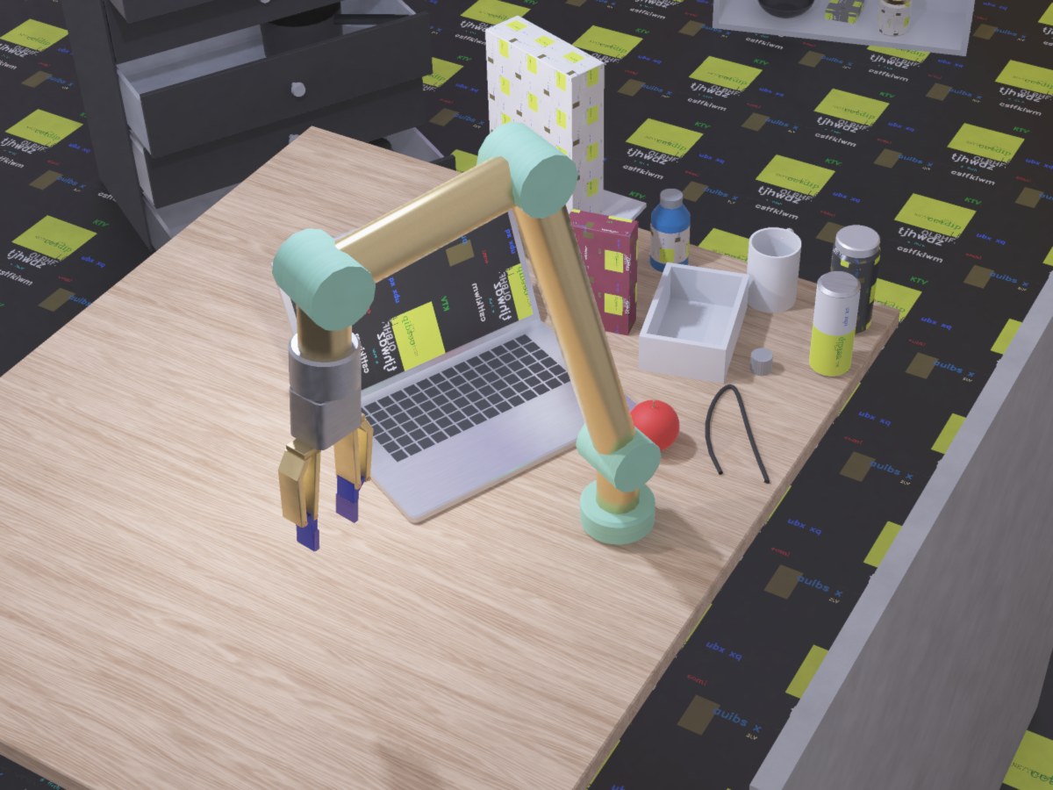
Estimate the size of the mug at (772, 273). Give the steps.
Actual span: about 11.3 cm
Opposite edges: (770, 312), (776, 228)
Span in pixels = sqrt((776 - 770)^2 + (312 - 228)^2) = 84 px
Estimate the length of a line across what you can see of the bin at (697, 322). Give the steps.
Actual span: about 12.0 cm
Opposite edges: (648, 314), (739, 329)
Span in pixels = sqrt((739 - 648)^2 + (329 - 314)^2) = 92 px
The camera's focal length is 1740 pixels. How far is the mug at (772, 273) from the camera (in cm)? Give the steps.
Distance = focal length * actual span / span in pixels = 1740 * 11.3 / 84 = 234.1 cm
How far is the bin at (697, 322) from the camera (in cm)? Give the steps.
Distance = focal length * actual span / span in pixels = 1740 * 12.0 / 92 = 227.0 cm
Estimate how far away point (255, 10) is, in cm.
337.4
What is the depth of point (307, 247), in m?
1.549
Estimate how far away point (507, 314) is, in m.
2.272
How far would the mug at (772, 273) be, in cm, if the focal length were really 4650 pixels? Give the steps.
Distance = focal length * actual span / span in pixels = 4650 * 11.3 / 84 = 625.5 cm
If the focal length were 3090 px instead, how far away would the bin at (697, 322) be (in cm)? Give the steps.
Distance = focal length * actual span / span in pixels = 3090 * 12.0 / 92 = 403.0 cm
